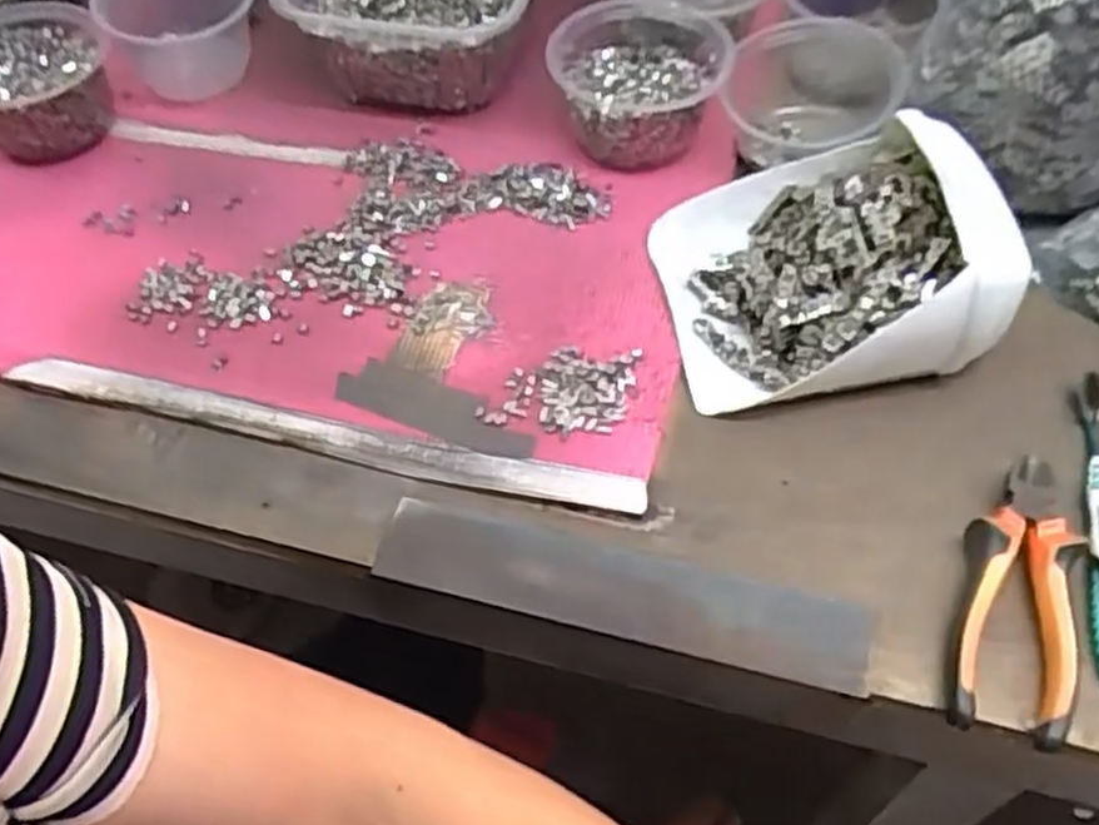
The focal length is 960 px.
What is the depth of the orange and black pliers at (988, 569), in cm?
46.2
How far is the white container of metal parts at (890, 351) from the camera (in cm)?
54.0
